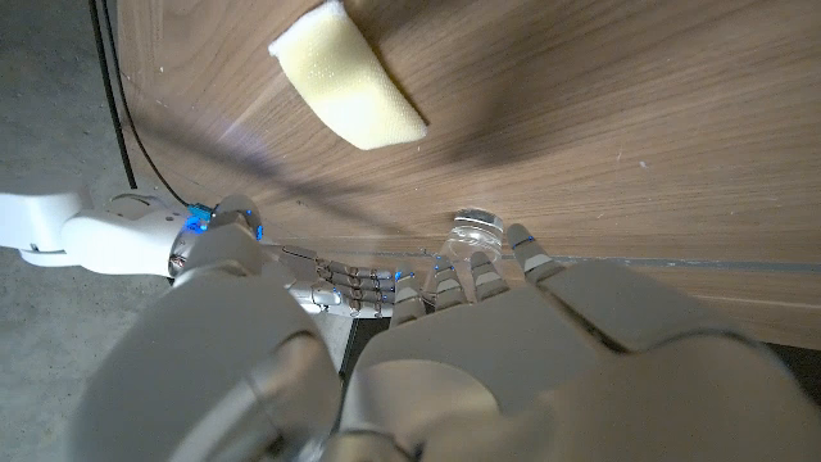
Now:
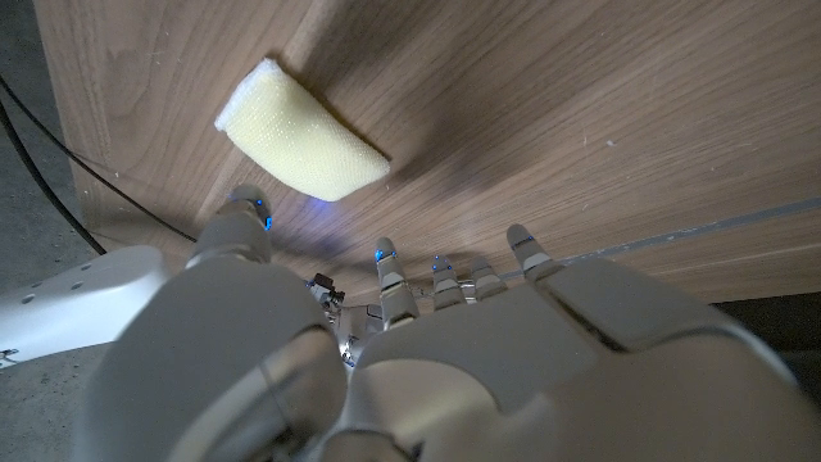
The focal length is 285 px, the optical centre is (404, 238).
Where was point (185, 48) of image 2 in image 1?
out of view
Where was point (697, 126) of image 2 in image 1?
[731, 170]
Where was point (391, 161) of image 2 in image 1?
[429, 125]
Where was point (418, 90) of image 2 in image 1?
[474, 66]
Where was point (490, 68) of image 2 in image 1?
[549, 64]
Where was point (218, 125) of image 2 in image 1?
[272, 50]
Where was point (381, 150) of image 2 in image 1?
[422, 113]
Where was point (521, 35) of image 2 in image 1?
[589, 40]
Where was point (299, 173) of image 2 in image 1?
[340, 117]
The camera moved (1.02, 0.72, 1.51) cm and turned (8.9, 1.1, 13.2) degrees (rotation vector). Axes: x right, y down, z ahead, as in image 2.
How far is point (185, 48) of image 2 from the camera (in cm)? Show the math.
Same point in image 1: out of view, so can't triangulate
Depth: about 16.3 cm
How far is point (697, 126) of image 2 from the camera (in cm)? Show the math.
Same point in image 1: (731, 170)
Lens distortion: small, but non-square pixels can throw off triangulation
Depth: about 18.1 cm
